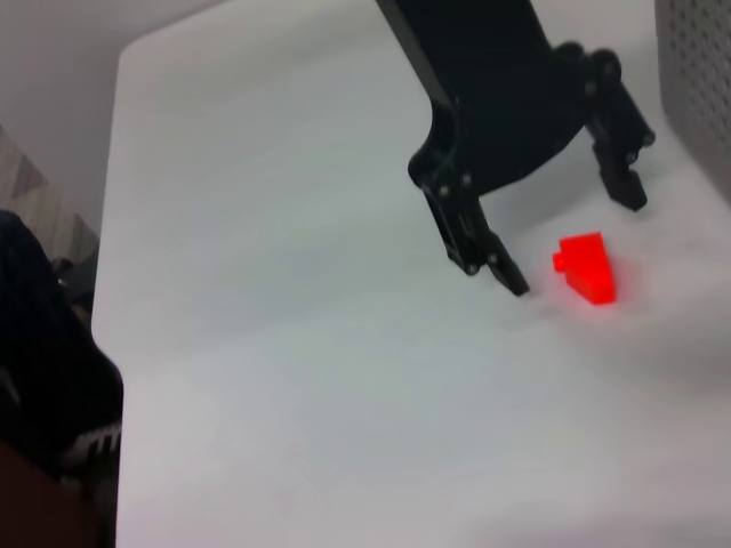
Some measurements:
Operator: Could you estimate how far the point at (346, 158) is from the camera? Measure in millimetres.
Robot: Roughly 448 millimetres from the viewpoint.
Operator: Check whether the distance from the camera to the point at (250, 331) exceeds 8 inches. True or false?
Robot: True.
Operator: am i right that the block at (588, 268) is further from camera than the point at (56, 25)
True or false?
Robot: False.
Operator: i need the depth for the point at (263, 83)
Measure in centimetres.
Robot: It's about 54.8 centimetres away.
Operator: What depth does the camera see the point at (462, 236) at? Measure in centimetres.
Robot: I'd say 29.6 centimetres.
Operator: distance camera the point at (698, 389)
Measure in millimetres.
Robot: Depth: 272 millimetres.
